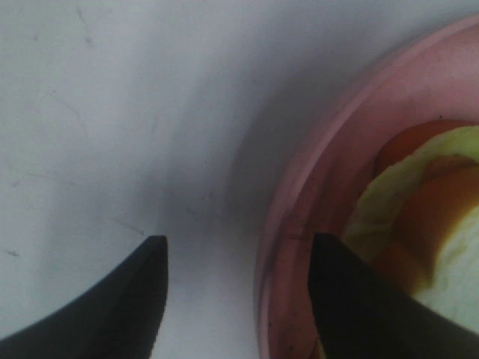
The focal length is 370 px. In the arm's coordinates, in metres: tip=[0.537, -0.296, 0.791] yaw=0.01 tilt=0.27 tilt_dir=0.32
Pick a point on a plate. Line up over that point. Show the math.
Plate: at (299, 210)
Spot straight below the gripper: (217, 219)
Offset right in the image ≈ 0.025 m
Offset up in the image ≈ 0.012 m
Image right, in the arm's axes = (cos(yaw), sin(yaw)) = (cos(0.01), sin(0.01)) = (1.000, 0.010)
Image up, in the arm's axes = (-sin(yaw), cos(yaw)) = (-0.010, 1.000)
Move = offset right * image right + offset up * image up = 0.025 * (1.000, 0.010) + 0.012 * (-0.010, 1.000) = (0.025, 0.012) m
New position = tip + move = (0.537, -0.296) + (0.025, 0.012) = (0.562, -0.284) m
Distance to move = sqrt(0.025^2 + 0.012^2) = 0.028 m
Lined up to begin with (within 0.02 m)? 0.028 >= 0.02, so no
